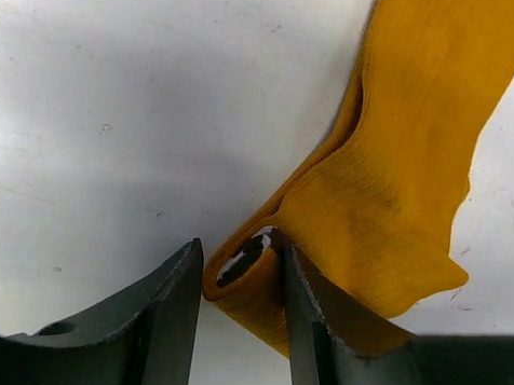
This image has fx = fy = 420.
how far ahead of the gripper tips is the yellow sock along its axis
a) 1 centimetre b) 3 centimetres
b)
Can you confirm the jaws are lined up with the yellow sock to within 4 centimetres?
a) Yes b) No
b)
